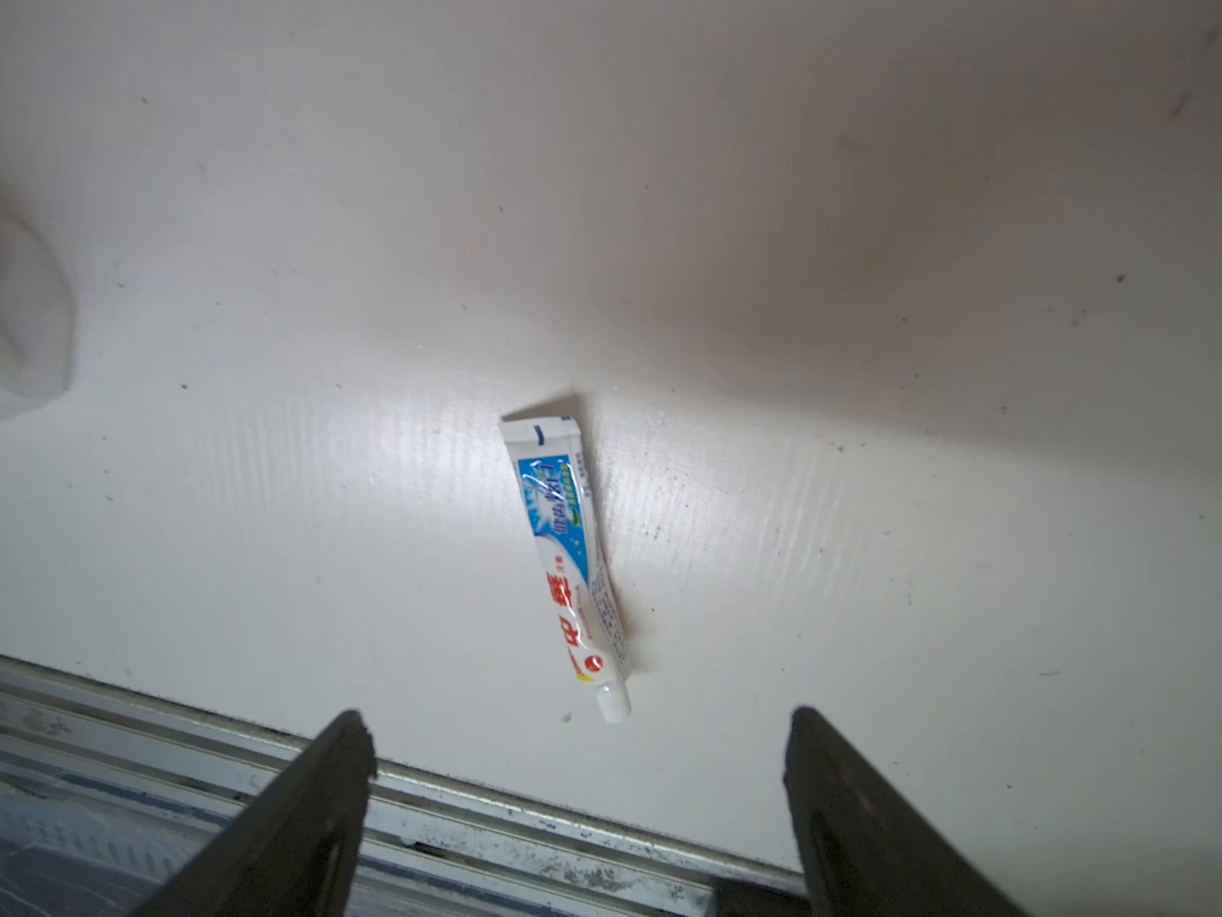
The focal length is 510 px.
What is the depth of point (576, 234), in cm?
15.4
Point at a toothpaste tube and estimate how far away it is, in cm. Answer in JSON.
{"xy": [544, 444], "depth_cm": 17.0}
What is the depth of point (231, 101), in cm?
15.5
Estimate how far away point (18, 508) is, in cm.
21.5
